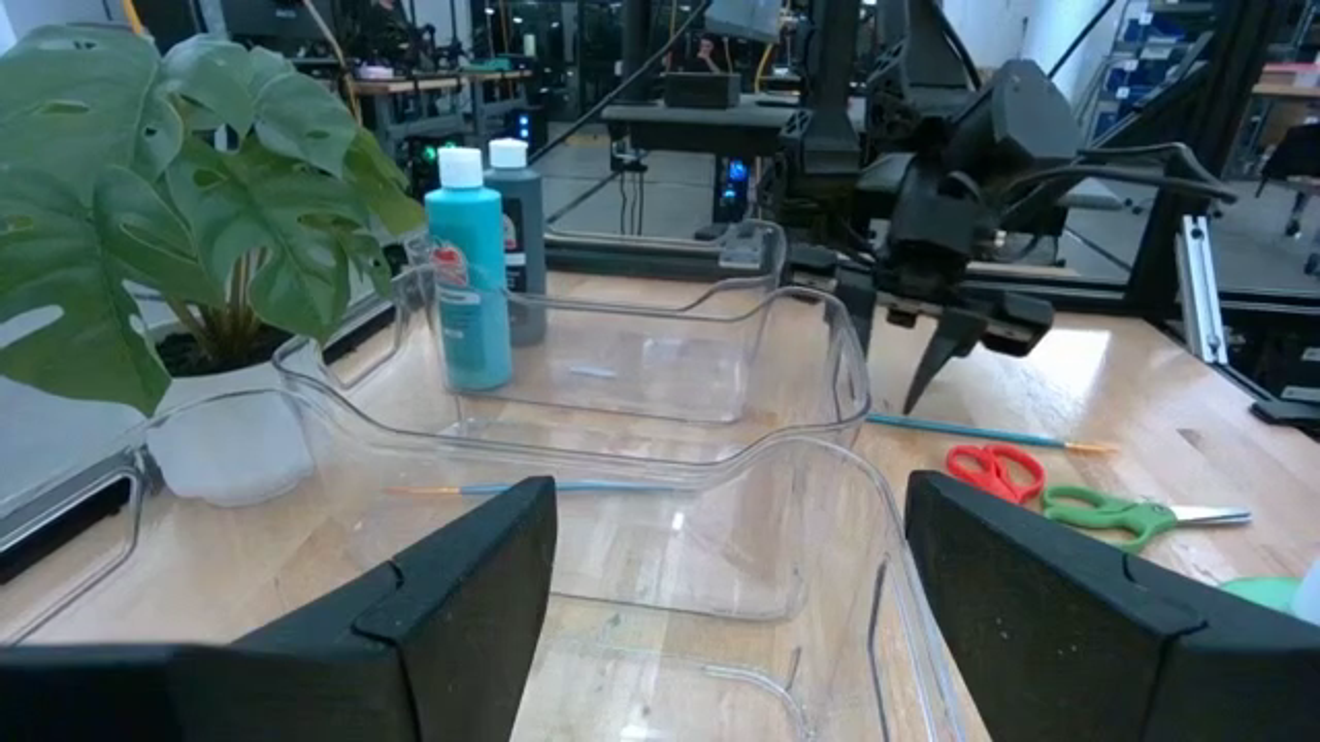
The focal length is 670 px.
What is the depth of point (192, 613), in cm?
29.5
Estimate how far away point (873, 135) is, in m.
0.519
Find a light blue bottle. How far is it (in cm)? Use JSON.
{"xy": [465, 215], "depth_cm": 43.2}
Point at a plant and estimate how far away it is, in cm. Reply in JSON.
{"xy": [236, 225], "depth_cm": 25.9}
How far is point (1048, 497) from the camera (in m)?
0.386
